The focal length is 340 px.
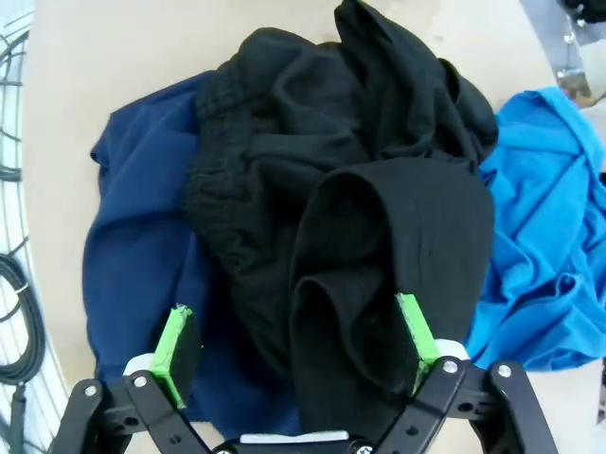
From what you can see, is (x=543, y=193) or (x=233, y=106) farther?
(x=543, y=193)

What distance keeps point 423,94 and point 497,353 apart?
23.5cm

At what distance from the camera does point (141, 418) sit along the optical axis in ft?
0.250

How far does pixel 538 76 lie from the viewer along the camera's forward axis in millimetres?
319

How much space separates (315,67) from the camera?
0.179 metres

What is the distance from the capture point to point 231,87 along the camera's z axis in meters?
0.177

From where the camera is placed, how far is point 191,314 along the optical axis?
5.01 inches

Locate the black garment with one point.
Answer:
[380,218]

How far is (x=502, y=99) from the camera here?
302mm

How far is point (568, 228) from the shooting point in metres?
0.243

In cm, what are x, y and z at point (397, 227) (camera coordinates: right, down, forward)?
(3.3, -0.3, 11.9)

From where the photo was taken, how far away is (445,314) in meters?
0.137

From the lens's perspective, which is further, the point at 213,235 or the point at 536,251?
the point at 536,251

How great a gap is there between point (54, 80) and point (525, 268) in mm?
433

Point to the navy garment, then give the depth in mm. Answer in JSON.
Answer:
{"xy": [133, 264], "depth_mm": 171}

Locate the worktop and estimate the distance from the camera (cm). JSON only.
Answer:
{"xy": [95, 57], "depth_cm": 23.2}

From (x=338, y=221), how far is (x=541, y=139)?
0.808ft

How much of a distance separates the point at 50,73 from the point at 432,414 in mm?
352

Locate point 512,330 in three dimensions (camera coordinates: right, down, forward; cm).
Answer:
(19.0, 8.6, 26.6)

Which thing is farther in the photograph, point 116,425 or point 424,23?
point 424,23
